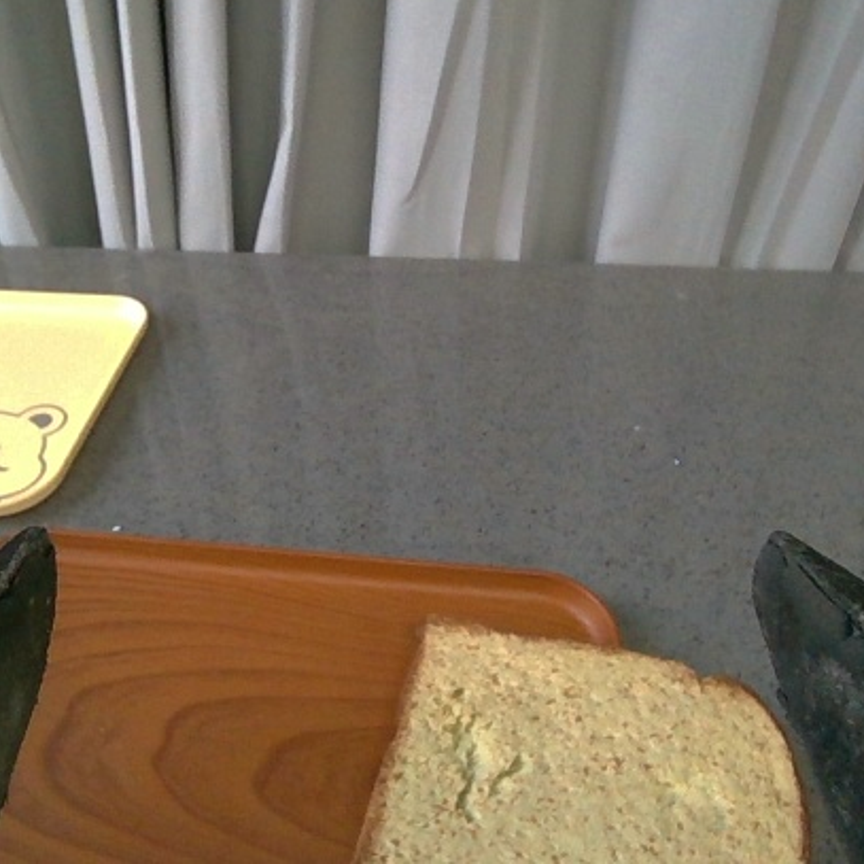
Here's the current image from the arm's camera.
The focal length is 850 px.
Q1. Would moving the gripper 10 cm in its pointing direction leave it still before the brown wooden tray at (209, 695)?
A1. Yes

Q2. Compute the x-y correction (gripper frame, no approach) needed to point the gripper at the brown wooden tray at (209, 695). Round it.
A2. Left by 6 cm / down by 23 cm

